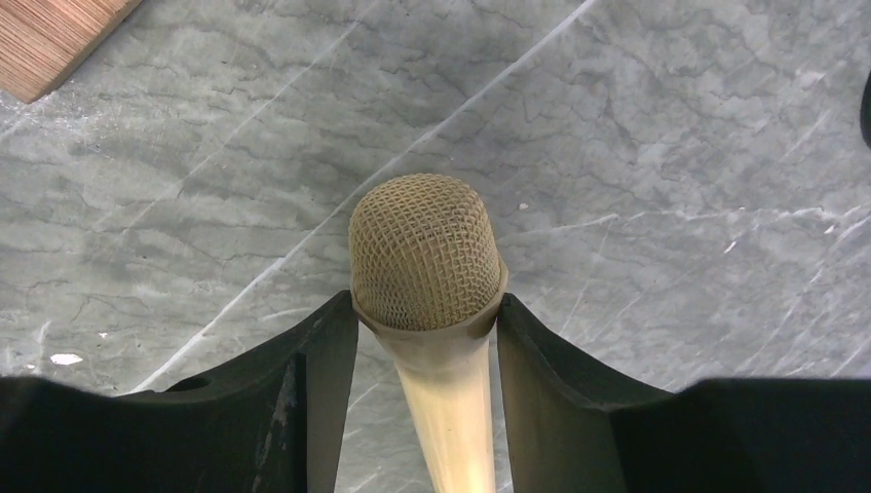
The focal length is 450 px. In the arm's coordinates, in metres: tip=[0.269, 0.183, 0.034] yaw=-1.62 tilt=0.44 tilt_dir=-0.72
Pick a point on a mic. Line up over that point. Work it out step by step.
Mic: pixel (423, 247)
Where the gripper would land: (426, 300)
Gap right in the picture ≈ -0.004 m
Gap up in the picture ≈ 0.031 m
Picture right, in the arm's axes = (cos(yaw), sin(yaw)) = (cos(-1.62), sin(-1.62)) = (-0.049, -0.999)
Picture up, in the arm's axes = (-sin(yaw), cos(yaw)) = (0.999, -0.049)
Move = gap right × picture right + gap up × picture up = -0.004 × (-0.049, -0.999) + 0.031 × (0.999, -0.049) = (0.031, 0.002) m
New position = tip + move = (0.269, 0.183) + (0.031, 0.002) = (0.300, 0.185) m
Distance to move = √(0.031² + 0.002²) = 0.031 m
Lined up already (within 0.02 m)? 0.031 ≥ 0.02, so no
